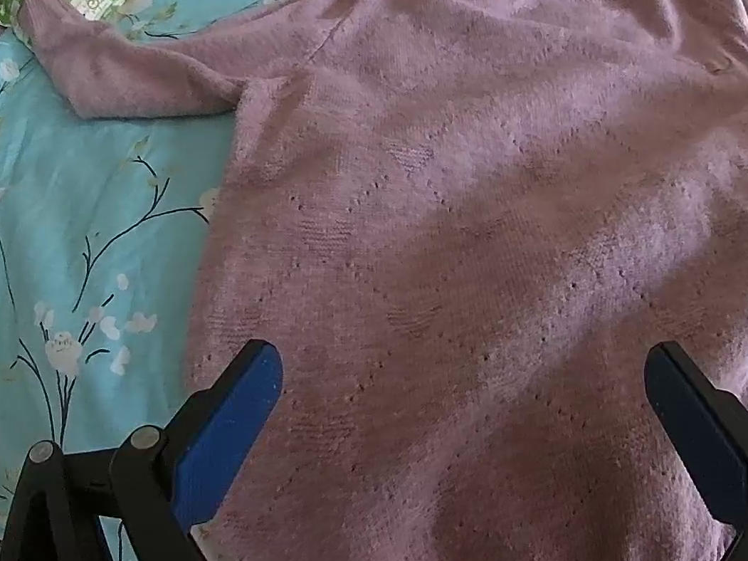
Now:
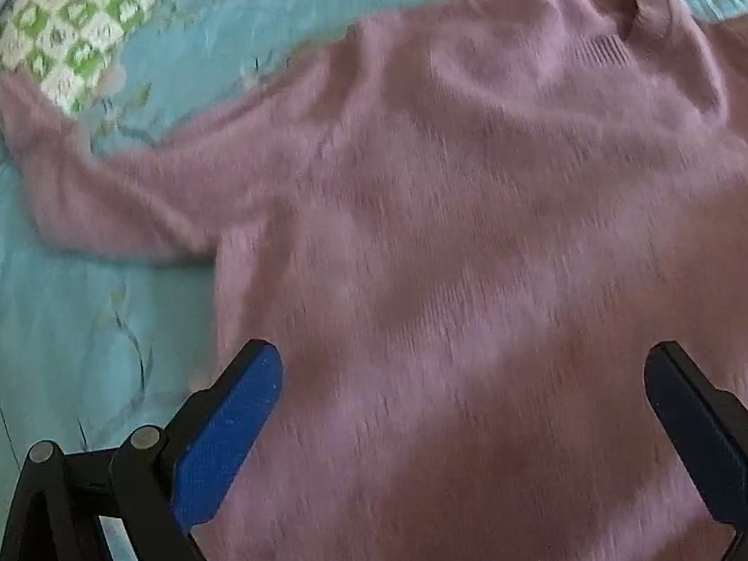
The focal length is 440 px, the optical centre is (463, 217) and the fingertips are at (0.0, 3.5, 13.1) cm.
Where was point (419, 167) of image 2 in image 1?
[413, 49]
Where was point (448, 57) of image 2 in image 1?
out of view
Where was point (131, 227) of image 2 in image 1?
[164, 87]
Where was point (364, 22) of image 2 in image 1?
out of view
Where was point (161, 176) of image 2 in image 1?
[195, 52]
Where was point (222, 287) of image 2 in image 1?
[244, 115]
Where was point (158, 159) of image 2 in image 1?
[191, 42]
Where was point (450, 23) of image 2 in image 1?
out of view
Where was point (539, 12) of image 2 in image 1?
out of view
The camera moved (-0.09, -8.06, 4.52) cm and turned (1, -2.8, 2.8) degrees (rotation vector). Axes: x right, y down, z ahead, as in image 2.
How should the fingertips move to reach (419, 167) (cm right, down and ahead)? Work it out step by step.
Same point in image 1: (413, 49)
Lens distortion: too large to triangulate
Depth ≈ 23.7 cm
Right of the camera = (x - centre x) * depth / focal length = (419 - 463) * 23.7 / 440 = -2.4 cm
Down from the camera = (y - centre y) * depth / focal length = (167 - 217) * 23.7 / 440 = -2.7 cm
Offset = (right, down, depth) - fingertips = (-2.4, -2.7, 23.7) - (0.0, 3.5, 13.1) = (-2.4, -6.2, 10.6) cm
Between the fingers? no
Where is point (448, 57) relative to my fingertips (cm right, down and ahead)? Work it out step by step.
Same point in image 1: out of view, so can't triangulate
Depth ≈ 28.5 cm
Right of the camera ≈ -1.1 cm
Down from the camera ≈ -10.9 cm
Offset = (right, down, depth) - fingertips = (-1.1, -10.9, 28.5) - (0.0, 3.5, 13.1) = (-1.1, -14.4, 15.4) cm
Between the fingers? no
